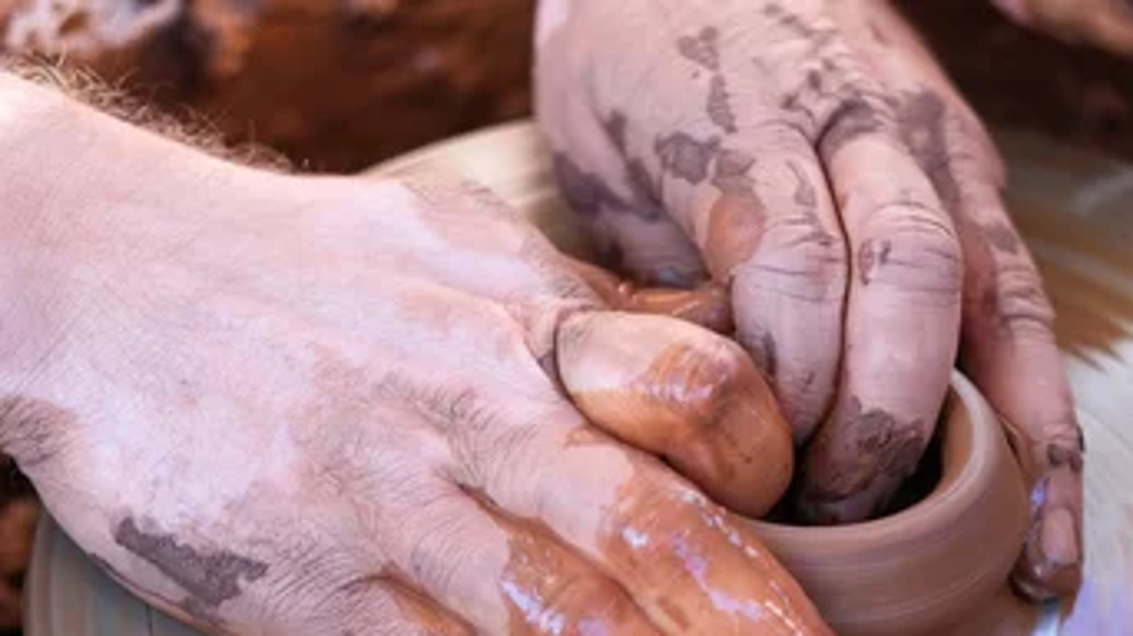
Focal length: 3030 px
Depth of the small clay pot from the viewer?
63.3 cm
